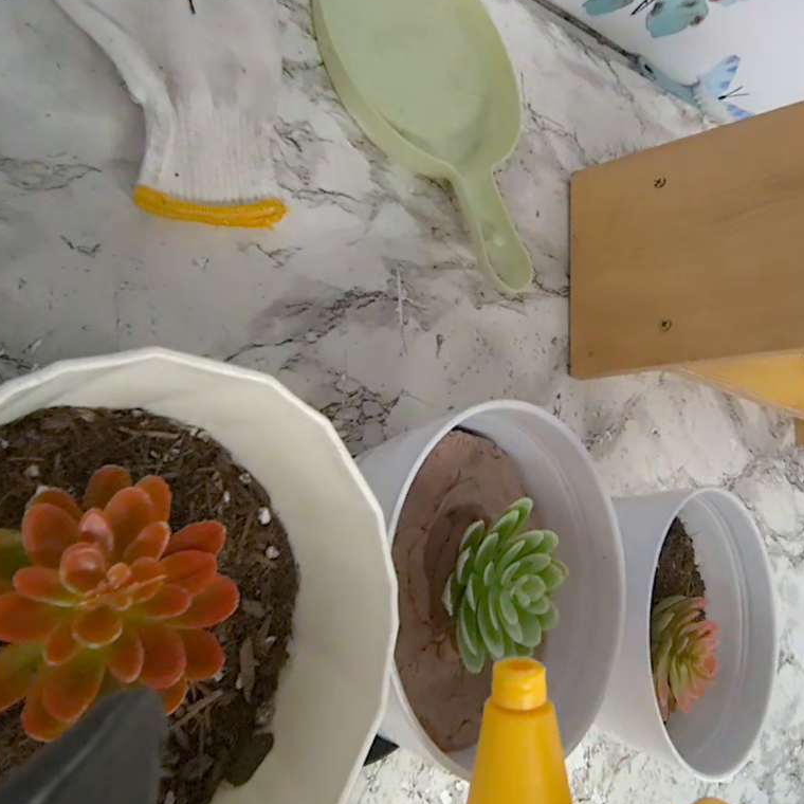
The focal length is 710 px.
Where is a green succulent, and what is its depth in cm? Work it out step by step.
Location: (501, 582)
Opposite edges: (444, 607), (561, 563)
Span in the image = sqrt((561 - 444)^2 + (607 - 563)^2) = 125 px
Real span: about 5.0 cm
Distance = focal length * real span / span in the image = 710 * 5.0 / 125 = 28.4 cm
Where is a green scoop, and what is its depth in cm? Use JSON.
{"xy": [425, 88], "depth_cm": 44.6}
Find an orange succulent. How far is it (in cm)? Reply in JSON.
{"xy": [95, 594], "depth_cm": 17.7}
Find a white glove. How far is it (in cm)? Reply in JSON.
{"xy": [171, 8], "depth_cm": 32.5}
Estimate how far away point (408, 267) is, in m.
0.415
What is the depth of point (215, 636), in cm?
20.5
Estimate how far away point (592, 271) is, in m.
0.511
